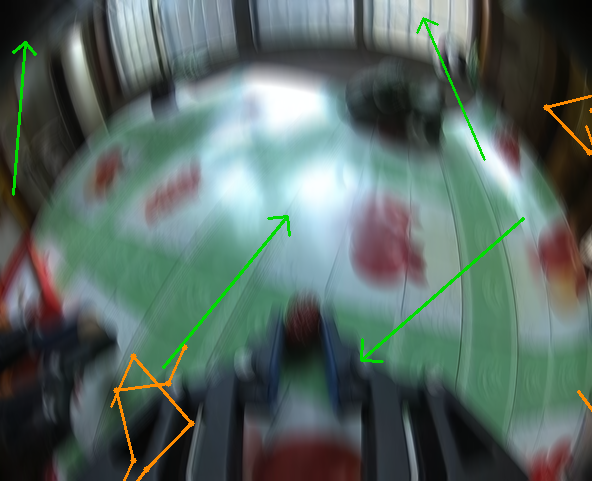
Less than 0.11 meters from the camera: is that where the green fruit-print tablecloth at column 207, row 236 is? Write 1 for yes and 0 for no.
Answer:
0
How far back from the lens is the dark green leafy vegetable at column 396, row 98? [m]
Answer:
About 0.239 meters.
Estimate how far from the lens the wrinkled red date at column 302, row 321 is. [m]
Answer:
Around 0.119 meters.
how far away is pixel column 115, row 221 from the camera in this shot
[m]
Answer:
Roughly 0.204 meters from the viewpoint.
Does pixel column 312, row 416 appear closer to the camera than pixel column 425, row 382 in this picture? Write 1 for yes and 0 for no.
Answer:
0
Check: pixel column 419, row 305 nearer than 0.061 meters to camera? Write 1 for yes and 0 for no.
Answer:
0
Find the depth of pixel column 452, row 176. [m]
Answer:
It's about 0.219 meters away.
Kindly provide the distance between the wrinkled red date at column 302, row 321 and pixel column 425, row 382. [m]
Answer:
It comes to 0.070 meters.
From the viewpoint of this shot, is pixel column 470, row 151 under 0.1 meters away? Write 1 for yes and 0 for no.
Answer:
0
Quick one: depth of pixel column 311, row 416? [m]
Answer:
0.101 meters or so.
